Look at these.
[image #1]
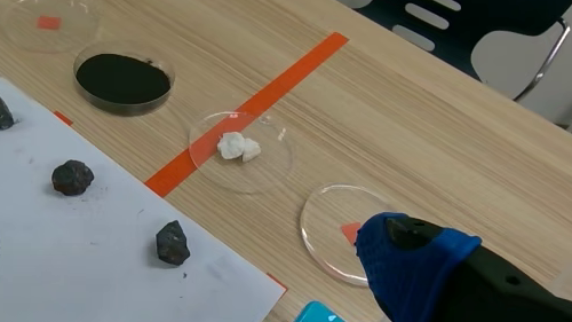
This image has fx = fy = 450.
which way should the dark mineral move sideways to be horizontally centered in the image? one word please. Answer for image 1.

right

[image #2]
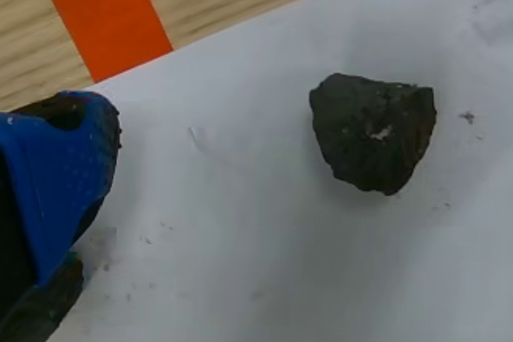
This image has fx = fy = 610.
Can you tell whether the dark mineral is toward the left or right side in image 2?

right

